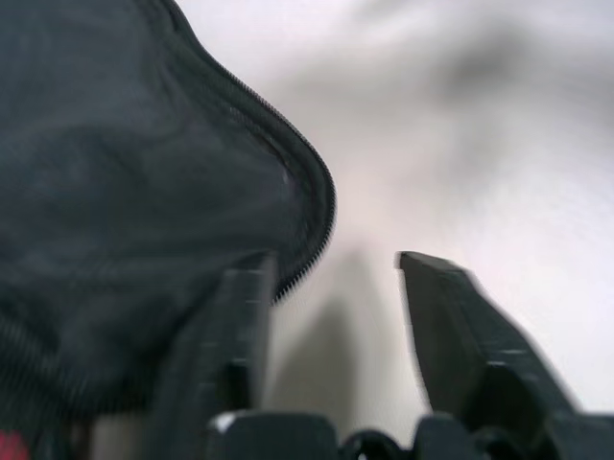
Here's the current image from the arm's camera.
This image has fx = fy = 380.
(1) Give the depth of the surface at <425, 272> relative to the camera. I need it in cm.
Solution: Depth: 8.0 centimeters.
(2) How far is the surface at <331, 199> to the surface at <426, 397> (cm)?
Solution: Estimated: 6.0 centimeters.
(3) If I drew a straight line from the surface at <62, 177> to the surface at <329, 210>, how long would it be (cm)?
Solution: Just about 7.7 centimeters.
